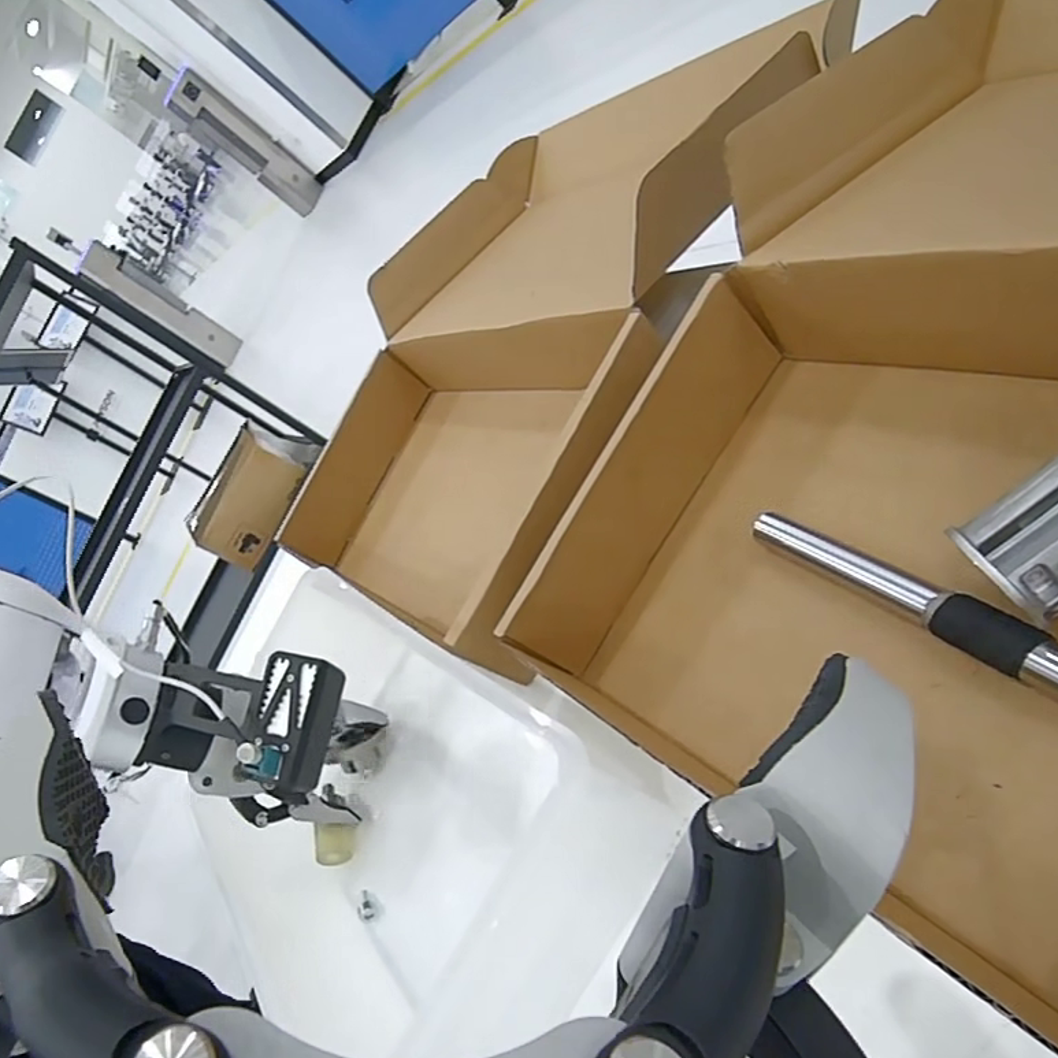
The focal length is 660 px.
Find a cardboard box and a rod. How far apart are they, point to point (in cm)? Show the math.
Cardboard box: pixel (251, 493), depth ~ 142.3 cm
Rod: pixel (1017, 649), depth ~ 20.3 cm
Difference in the image plane ~ 66.2 cm
Depth difference = 142.3 - 20.3 = 122.0 cm
Total distance = sqrt(difference in the image plane**2 + depth difference**2) = sqrt(66.2**2 + 122.0**2) = 138.8 cm
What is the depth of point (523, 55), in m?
2.649
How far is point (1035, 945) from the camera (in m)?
0.183
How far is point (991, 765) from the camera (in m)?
0.210
